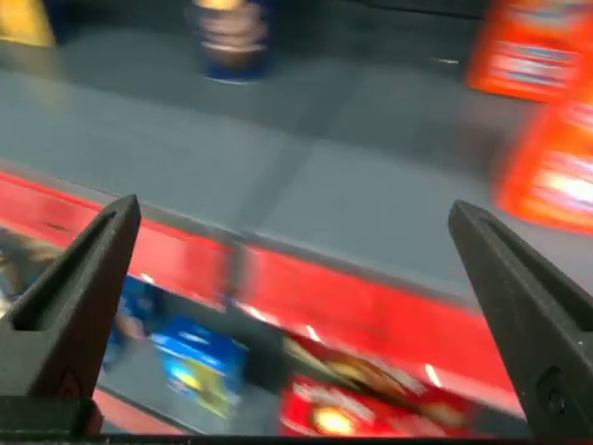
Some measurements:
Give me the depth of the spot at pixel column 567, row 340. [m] approximately 0.078 metres
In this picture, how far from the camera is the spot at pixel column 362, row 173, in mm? approximately 262 millimetres
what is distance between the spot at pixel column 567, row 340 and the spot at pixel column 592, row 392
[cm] approximately 0.9 centimetres
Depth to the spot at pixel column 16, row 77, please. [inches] approximately 14.7 inches
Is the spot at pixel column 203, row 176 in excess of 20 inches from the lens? no
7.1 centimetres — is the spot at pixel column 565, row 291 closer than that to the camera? no
